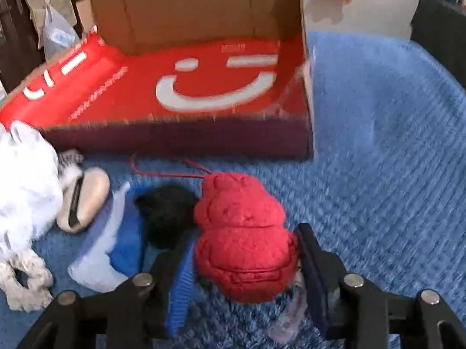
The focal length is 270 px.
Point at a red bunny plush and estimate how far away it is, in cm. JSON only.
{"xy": [247, 252], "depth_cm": 9.8}
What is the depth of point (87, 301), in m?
0.066
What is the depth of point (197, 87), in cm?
27.7
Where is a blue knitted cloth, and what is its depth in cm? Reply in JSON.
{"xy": [411, 187], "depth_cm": 14.8}
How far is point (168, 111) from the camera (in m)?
0.246
